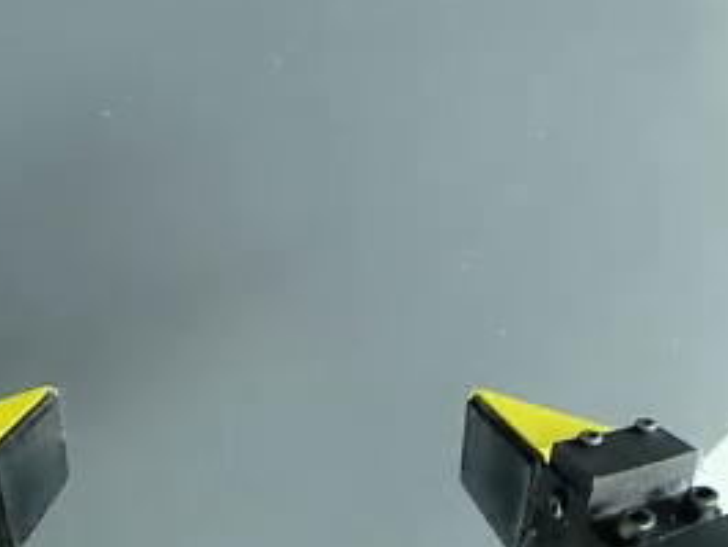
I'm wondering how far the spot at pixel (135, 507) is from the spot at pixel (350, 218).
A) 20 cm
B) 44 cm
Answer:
A
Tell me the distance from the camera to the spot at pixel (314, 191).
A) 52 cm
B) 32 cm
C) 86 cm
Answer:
B
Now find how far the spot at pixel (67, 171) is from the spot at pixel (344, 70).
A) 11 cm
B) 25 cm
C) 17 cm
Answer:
C
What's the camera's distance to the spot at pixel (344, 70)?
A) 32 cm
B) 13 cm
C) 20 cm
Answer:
A
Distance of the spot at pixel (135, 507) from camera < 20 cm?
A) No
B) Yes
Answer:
A
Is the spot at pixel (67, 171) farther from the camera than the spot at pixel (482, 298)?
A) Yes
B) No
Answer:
B
